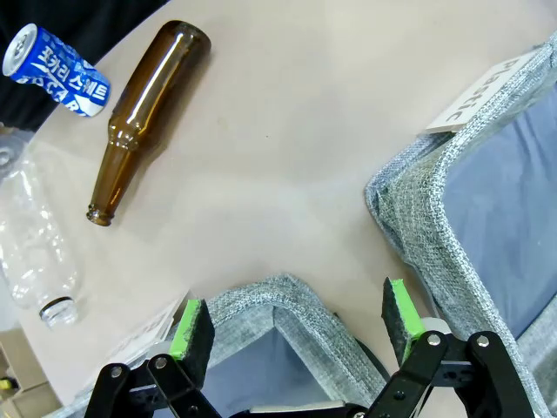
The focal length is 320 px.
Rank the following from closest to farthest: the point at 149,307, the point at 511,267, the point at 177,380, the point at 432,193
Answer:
the point at 177,380, the point at 432,193, the point at 511,267, the point at 149,307

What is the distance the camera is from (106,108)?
0.971 ft

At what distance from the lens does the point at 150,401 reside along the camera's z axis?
9.0cm

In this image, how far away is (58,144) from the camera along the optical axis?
0.995 ft

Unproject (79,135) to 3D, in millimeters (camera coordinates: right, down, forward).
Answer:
(-224, -88, 299)

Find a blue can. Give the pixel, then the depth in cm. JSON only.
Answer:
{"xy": [57, 70], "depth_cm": 22.1}

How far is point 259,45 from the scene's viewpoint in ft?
0.899

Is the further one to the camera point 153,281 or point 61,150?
point 61,150

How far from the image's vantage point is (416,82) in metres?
0.247

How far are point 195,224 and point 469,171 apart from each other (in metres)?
0.238

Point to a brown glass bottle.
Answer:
(144, 114)

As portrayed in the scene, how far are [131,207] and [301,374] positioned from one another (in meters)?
0.215

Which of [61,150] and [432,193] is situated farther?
[61,150]

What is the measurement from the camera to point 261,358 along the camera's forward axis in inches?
9.55

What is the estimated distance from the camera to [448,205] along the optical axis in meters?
0.228

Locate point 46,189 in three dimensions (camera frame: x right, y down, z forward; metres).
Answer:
(-0.274, -0.029, 0.301)

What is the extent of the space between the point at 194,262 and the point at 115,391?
7.40 inches

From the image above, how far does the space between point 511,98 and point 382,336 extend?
197mm

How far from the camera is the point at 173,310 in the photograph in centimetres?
25.5
